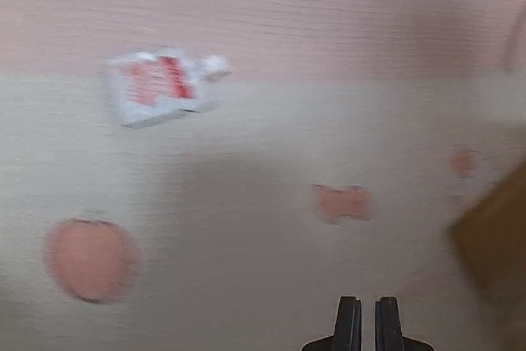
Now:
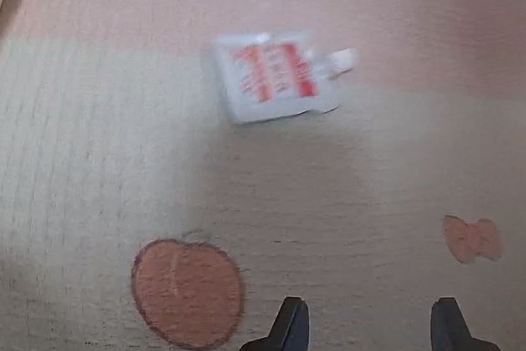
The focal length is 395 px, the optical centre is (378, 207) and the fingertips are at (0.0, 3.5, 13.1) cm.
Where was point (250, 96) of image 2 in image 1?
[135, 103]
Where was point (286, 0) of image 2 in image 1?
[167, 20]
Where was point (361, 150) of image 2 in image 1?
[233, 137]
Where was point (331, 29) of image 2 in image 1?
[208, 40]
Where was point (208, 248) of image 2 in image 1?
[105, 224]
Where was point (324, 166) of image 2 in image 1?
[200, 153]
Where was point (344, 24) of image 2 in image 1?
[220, 34]
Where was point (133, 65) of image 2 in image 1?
[44, 88]
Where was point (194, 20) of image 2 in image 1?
[93, 46]
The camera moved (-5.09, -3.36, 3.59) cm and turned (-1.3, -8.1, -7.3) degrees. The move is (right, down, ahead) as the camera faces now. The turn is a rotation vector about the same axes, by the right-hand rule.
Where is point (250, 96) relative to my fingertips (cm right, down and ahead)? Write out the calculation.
Match in image 1: (135, 103)
Lens distortion: too large to triangulate
Depth by eye ≈ 23.3 cm
Right of the camera ≈ -8.1 cm
Down from the camera ≈ -7.0 cm
Offset = (right, down, depth) − fingertips = (-8.1, -7.0, 23.3) − (0.0, 3.5, 13.1) = (-8.1, -10.5, 10.2) cm
Between the fingers? no
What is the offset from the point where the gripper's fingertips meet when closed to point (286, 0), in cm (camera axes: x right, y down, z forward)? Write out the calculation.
Match in image 1: (167, 20)
Lens distortion: too large to triangulate
Depth by eye ≈ 26.7 cm
Right of the camera ≈ -7.0 cm
Down from the camera ≈ -15.8 cm
Offset = (right, down, depth) − fingertips = (-7.0, -15.8, 26.7) − (0.0, 3.5, 13.1) = (-7.0, -19.3, 13.6) cm
Between the fingers? no
